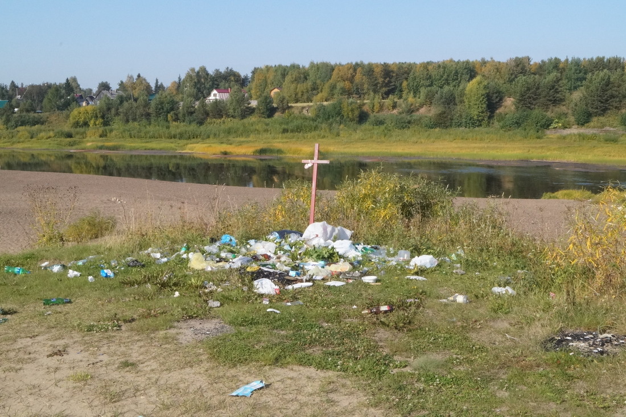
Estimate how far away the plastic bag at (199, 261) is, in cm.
861.7
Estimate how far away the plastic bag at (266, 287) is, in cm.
753.5
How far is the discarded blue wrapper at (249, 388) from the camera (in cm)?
466.0
